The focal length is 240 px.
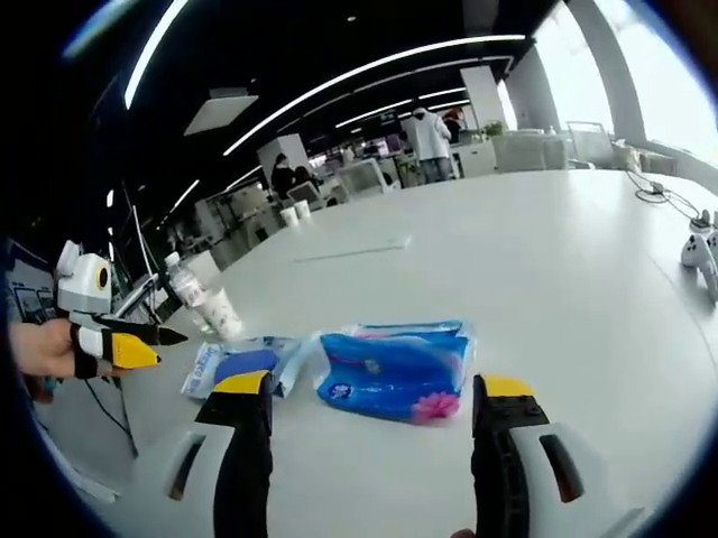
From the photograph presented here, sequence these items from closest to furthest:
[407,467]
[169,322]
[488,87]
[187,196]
[407,467] → [169,322] → [488,87] → [187,196]

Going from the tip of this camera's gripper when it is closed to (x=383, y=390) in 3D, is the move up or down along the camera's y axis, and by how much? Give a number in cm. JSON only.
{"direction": "down", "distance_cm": 4.6}

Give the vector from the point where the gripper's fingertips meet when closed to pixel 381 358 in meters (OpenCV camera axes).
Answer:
(-0.001, 0.019, 0.071)

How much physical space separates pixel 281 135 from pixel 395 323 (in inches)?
235.86

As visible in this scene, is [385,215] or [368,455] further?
[385,215]

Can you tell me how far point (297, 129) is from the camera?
16.474 ft

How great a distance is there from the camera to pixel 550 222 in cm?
34.7

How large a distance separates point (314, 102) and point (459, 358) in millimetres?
5716

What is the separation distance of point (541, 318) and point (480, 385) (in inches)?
6.51

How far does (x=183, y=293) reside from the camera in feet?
1.132

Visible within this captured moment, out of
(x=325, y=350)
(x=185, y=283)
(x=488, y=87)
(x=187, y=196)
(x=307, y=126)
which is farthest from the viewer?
(x=307, y=126)

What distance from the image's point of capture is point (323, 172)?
3.609 m

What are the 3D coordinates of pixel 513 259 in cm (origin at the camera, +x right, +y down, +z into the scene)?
(20.6, -2.0, 29.6)

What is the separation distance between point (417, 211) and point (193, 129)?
3.707m

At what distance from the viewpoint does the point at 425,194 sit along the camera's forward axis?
31.26 inches

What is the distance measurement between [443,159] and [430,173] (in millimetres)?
236

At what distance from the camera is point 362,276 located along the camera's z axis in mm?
402

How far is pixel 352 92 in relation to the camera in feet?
13.527

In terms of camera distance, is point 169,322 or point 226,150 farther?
point 226,150

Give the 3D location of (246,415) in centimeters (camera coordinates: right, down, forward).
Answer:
(-4.5, 5.1, 6.6)

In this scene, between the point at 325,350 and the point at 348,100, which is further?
the point at 348,100

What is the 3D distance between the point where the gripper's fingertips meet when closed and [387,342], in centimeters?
7.2

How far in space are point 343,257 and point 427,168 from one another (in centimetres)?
246.1

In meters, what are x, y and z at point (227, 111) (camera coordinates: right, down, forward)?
(-2.066, -2.347, 2.354)

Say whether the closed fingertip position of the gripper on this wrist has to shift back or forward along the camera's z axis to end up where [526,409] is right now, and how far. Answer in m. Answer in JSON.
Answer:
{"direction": "back", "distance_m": 0.065}

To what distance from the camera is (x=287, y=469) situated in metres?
0.139

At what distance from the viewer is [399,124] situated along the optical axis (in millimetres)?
2903
